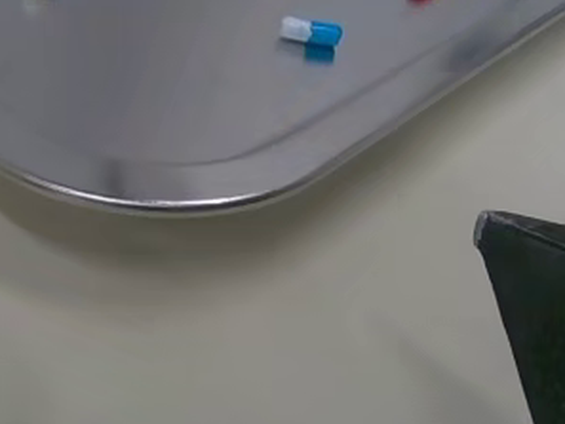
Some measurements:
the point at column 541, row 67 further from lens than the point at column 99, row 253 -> Yep.
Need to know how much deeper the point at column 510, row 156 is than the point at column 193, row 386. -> 3.0 inches.
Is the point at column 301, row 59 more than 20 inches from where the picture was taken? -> Nope.
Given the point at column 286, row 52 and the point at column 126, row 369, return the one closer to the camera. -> The point at column 126, row 369.
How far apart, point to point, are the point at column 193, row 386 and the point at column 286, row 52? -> 5.0 inches.
